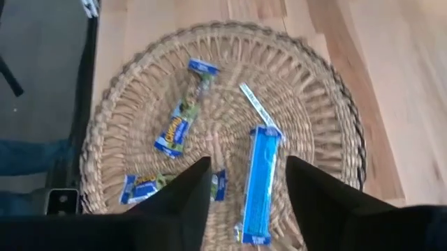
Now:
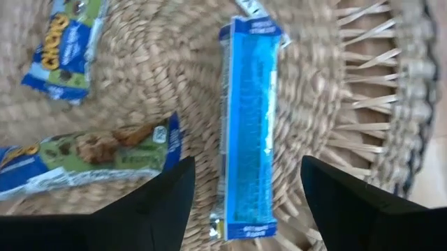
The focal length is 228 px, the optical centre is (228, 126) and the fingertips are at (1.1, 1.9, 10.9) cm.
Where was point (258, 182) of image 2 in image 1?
[262, 211]
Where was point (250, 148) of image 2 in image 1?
[259, 192]
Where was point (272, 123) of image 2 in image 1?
[272, 181]
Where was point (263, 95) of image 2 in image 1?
[268, 166]
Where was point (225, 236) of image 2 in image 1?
[242, 241]
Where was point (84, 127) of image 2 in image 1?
[173, 169]
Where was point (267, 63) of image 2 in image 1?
[271, 151]
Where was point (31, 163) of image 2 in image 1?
[150, 185]
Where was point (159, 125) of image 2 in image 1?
[214, 174]
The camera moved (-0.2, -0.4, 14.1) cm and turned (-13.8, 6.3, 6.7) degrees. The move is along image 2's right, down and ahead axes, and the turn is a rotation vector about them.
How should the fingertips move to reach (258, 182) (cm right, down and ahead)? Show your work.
Same point in image 1: (262, 211)
Lens distortion: small
With the camera's turn undone = (262, 211) rotated by (13.8, -6.3, -6.7) degrees = (241, 149)
Parallax in y = 149 - 182 = -33 px
Pixels from centre = 149 - 126 = 23 px
Depth = (focal length × move down - pixels from centre × move ahead) / parallax = (228 × (-0.4) - 23 × 14.1) / (-33) = (-91.2 - 324.3) / (-33) = -415.5 / (-33) = 12.6 cm
Right of the camera = (x - centre x) × depth / focal length = (258 - 228) × 12.6 / 228 = 1.7 cm
Down from the camera = (y - centre y) × depth / focal length = (182 - 126) × 12.6 / 228 = 3.1 cm
From the fingertips = (right, down, depth) - fingertips = (1.7, 3.1, 12.6) - (1.1, 1.9, 10.9) = (0.6, 1.2, 1.7) cm
Between the fingers? maybe
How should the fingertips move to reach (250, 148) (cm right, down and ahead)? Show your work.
Same point in image 1: (259, 192)
Lens distortion: small
With the camera's turn undone = (259, 192) rotated by (13.8, -6.3, -6.7) degrees = (237, 133)
Parallax in y = 133 - 148 = -15 px
Pixels from centre = 133 - 126 = 7 px
Depth = (focal length × move down - pixels from centre × move ahead) / parallax = (228 × (-0.4) - 7 × 14.1) / (-15) = (-91.2 - 98.7) / (-15) = -189.9 / (-15) = 12.7 cm
Right of the camera = (x - centre x) × depth / focal length = (250 - 228) × 12.7 / 228 = 1.2 cm
Down from the camera = (y - centre y) × depth / focal length = (148 - 126) × 12.7 / 228 = 1.2 cm
From the fingertips = (right, down, depth) - fingertips = (1.2, 1.2, 12.7) - (1.1, 1.9, 10.9) = (0.1, -0.7, 1.8) cm
Between the fingers? no
